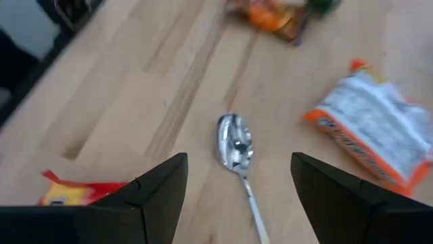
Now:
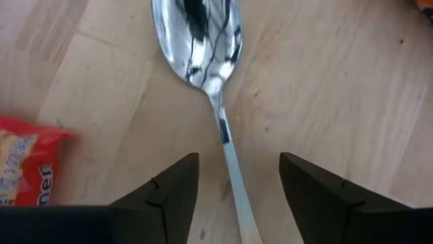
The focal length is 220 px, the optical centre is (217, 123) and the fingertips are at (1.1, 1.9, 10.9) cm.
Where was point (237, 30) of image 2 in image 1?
[249, 143]
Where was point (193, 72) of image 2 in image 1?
[235, 165]
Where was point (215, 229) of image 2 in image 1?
out of view
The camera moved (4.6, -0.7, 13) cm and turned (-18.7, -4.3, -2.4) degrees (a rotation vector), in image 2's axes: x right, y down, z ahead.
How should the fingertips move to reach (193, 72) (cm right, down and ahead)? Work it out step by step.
In image 1: (235, 165)
Lens distortion: small
Without the rotation = (235, 165) rotated by (18.7, 4.3, 2.4) degrees = (251, 94)
Shift in x = 251 - 193 = 58 px
Pixels from centre = 251 - 217 = 34 px
Depth = (focal length * move right - pixels from centre * move ahead) / shift = (220 * 4.6 - 34 * 13) / 58 = (1012 - 442) / 58 = 570 / 58 = 9.8 cm
Right of the camera = (x - centre x) * depth / focal length = (193 - 217) * 9.8 / 220 = -1.1 cm
Down from the camera = (y - centre y) * depth / focal length = (72 - 123) * 9.8 / 220 = -2.3 cm
Offset = (right, down, depth) - fingertips = (-1.1, -2.3, 9.8) - (1.1, 1.9, 10.9) = (-2.2, -4.2, -1.1) cm
Between the fingers? no
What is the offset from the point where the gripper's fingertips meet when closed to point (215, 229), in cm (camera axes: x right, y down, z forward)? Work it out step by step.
In image 1: out of view, so can't triangulate
Depth by eye ~ 11.1 cm
Right of the camera = (x - centre x) * depth / focal length = (215 - 217) * 11.1 / 220 = -0.1 cm
Down from the camera = (y - centre y) * depth / focal length = (229 - 123) * 11.1 / 220 = 5.3 cm
Offset = (right, down, depth) - fingertips = (-0.1, 5.3, 11.1) - (1.1, 1.9, 10.9) = (-1.2, 3.4, 0.2) cm
Between the fingers? no
